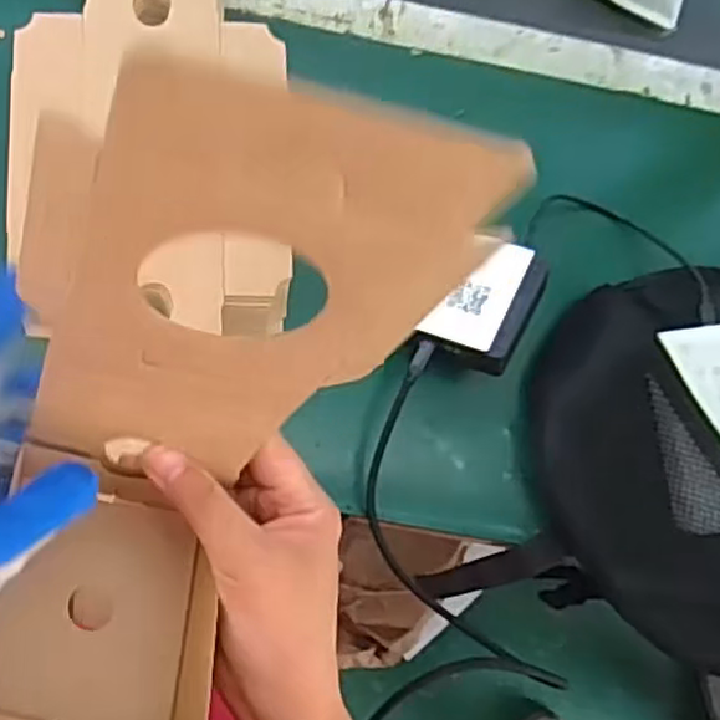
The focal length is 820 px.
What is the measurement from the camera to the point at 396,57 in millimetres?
660

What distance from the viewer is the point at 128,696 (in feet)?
1.12

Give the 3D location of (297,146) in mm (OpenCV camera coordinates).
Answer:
(-17, -47, 185)

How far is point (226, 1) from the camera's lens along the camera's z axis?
61.8cm

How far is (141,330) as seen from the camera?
0.25 metres

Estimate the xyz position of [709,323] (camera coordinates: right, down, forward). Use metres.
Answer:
(0.227, -0.023, 0.658)

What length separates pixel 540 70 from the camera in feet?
2.28

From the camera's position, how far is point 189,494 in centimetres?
32.3

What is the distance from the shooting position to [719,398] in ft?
2.06

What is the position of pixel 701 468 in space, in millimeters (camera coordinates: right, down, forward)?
(211, 74, 616)

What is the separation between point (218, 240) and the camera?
0.21 metres

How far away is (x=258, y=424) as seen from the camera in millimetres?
315
